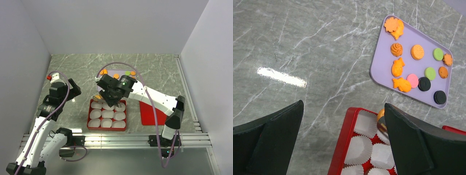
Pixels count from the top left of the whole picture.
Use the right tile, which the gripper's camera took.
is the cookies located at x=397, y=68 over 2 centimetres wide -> yes
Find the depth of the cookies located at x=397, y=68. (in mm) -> 413 millimetres
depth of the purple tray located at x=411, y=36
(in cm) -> 46.4 centimetres
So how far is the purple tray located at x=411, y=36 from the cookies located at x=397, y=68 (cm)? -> 13.9 centimetres
